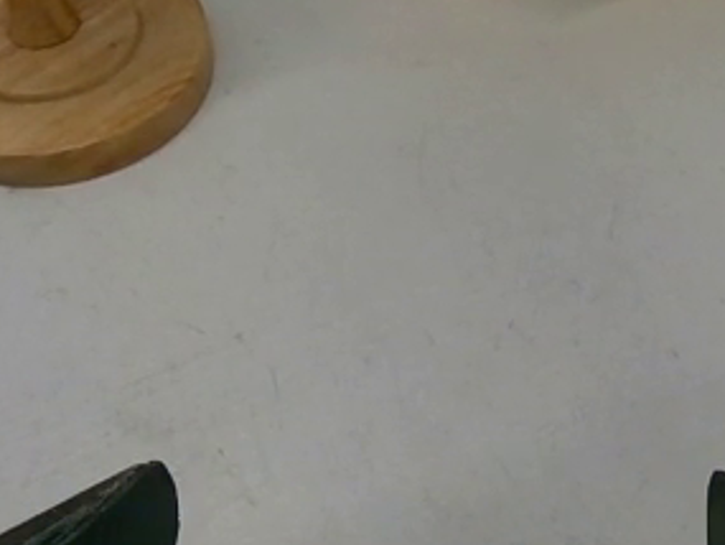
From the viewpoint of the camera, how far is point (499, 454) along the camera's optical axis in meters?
0.392

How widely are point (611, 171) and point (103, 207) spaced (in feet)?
0.784

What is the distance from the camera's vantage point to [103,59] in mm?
499

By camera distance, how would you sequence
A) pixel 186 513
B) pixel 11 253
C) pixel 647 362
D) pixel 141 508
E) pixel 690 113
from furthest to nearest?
1. pixel 690 113
2. pixel 11 253
3. pixel 647 362
4. pixel 186 513
5. pixel 141 508

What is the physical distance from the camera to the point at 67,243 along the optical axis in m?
0.463

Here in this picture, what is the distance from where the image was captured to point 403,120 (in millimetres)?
506

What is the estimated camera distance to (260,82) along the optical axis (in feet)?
1.718

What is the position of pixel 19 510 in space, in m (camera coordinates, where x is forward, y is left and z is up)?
(0.385, 0.129, -0.090)

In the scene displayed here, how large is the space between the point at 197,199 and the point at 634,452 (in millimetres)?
229

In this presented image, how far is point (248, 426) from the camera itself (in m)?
0.404

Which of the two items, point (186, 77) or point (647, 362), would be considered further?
point (186, 77)

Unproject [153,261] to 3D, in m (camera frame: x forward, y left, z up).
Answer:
(0.456, 0.091, 0.004)

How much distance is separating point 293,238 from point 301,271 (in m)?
0.019

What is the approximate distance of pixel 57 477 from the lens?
1.289 ft

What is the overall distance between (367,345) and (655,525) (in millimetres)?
140

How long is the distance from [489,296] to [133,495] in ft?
1.047

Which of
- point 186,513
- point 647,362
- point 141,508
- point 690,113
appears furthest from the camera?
point 690,113

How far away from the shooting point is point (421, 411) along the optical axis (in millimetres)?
406

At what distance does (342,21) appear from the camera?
55.2 cm

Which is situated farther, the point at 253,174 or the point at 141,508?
the point at 253,174

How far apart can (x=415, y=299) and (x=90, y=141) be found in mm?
165

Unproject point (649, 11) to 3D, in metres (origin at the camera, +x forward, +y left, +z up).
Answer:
(0.555, -0.160, 0.144)

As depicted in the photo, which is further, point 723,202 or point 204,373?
point 723,202
